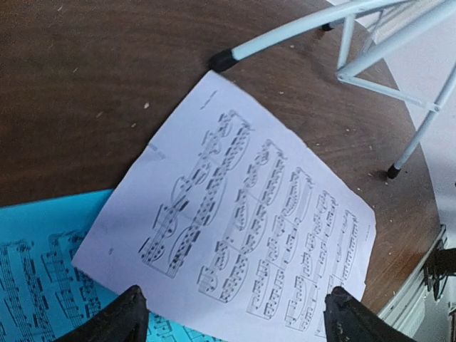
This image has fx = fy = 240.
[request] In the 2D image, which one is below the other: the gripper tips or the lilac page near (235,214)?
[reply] the gripper tips
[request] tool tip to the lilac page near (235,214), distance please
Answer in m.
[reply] 0.102
